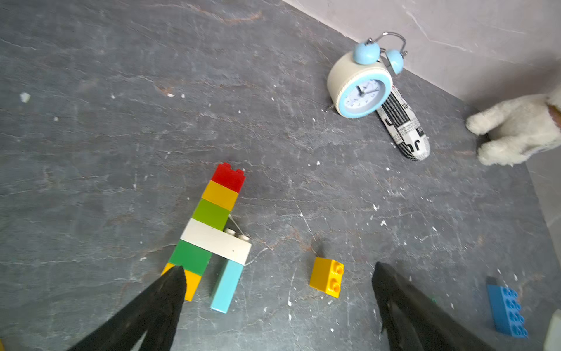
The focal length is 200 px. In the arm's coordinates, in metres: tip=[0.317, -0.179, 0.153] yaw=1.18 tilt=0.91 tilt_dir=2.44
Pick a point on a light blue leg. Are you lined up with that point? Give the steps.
Light blue leg: pixel (228, 285)
Going straight down, the gripper lands at: (240, 266)
Error right in the picture ~ -0.010 m
Error up in the picture ~ -0.015 m
Picture right, in the arm's axes = (cos(yaw), sin(yaw)) = (cos(1.18), sin(1.18)) = (0.381, 0.925)
Picture up, in the arm's axes = (-sin(yaw), cos(yaw)) = (-0.925, 0.381)
Move = error right * picture right + error up * picture up = -0.010 * (0.381, 0.925) + (-0.015) * (-0.925, 0.381) = (0.010, -0.015) m
New position = tip + move = (0.317, -0.179) + (0.010, -0.015) = (0.327, -0.194) m
Length of the move = sqrt(0.010**2 + (-0.015)**2) = 0.018 m
Lined up (within 0.02 m)? 0.018 < 0.02, so yes
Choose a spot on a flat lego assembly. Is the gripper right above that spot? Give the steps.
Flat lego assembly: pixel (212, 230)
Going straight down, the gripper lands at: (240, 266)
Error right in the picture ~ -0.029 m
Error up in the picture ~ 0.030 m
Picture right, in the arm's axes = (cos(yaw), sin(yaw)) = (cos(1.18), sin(1.18)) = (0.381, 0.925)
Picture up, in the arm's axes = (-sin(yaw), cos(yaw)) = (-0.925, 0.381)
Move = error right * picture right + error up * picture up = -0.029 * (0.381, 0.925) + 0.030 * (-0.925, 0.381) = (-0.039, -0.015) m
New position = tip + move = (0.317, -0.179) + (-0.039, -0.015) = (0.278, -0.194) m
Length of the move = sqrt((-0.039)**2 + (-0.015)**2) = 0.042 m
Lined up (within 0.02 m)? 0.042 >= 0.02, so no
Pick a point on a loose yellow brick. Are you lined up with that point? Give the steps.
Loose yellow brick: pixel (327, 276)
Going straight down, the gripper lands at: (240, 266)
Error right in the picture ~ 0.092 m
Error up in the picture ~ -0.012 m
Picture right, in the arm's axes = (cos(yaw), sin(yaw)) = (cos(1.18), sin(1.18)) = (0.381, 0.925)
Picture up, in the arm's axes = (-sin(yaw), cos(yaw)) = (-0.925, 0.381)
Move = error right * picture right + error up * picture up = 0.092 * (0.381, 0.925) + (-0.012) * (-0.925, 0.381) = (0.046, 0.081) m
New position = tip + move = (0.317, -0.179) + (0.046, 0.081) = (0.363, -0.098) m
Length of the move = sqrt(0.046**2 + 0.081**2) = 0.093 m
Lined up (within 0.02 m)? 0.093 >= 0.02, so no
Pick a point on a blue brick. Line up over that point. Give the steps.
Blue brick: pixel (507, 311)
Going straight down, the gripper lands at: (240, 266)
Error right in the picture ~ 0.420 m
Error up in the picture ~ -0.070 m
Picture right, in the arm's axes = (cos(yaw), sin(yaw)) = (cos(1.18), sin(1.18)) = (0.381, 0.925)
Picture up, in the arm's axes = (-sin(yaw), cos(yaw)) = (-0.925, 0.381)
Move = error right * picture right + error up * picture up = 0.420 * (0.381, 0.925) + (-0.070) * (-0.925, 0.381) = (0.225, 0.362) m
New position = tip + move = (0.317, -0.179) + (0.225, 0.362) = (0.542, 0.183) m
Length of the move = sqrt(0.225**2 + 0.362**2) = 0.426 m
Lined up already (within 0.02 m)? 0.426 >= 0.02, so no
